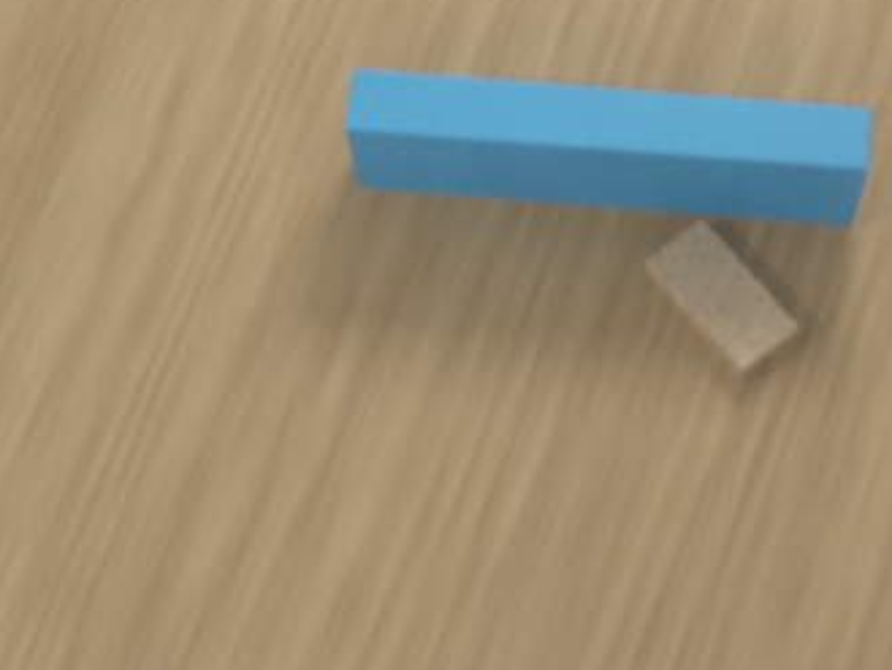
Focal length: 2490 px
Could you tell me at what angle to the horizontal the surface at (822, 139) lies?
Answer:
~0 deg.
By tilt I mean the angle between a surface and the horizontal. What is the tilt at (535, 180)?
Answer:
~90 deg.
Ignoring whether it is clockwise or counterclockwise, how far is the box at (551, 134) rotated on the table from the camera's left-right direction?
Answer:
~6 deg.
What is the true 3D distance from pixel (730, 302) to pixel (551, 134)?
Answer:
~9 centimetres.
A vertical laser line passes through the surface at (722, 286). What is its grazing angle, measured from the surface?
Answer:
~90 deg.
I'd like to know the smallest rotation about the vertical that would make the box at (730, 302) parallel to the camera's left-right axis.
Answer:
~52 deg.
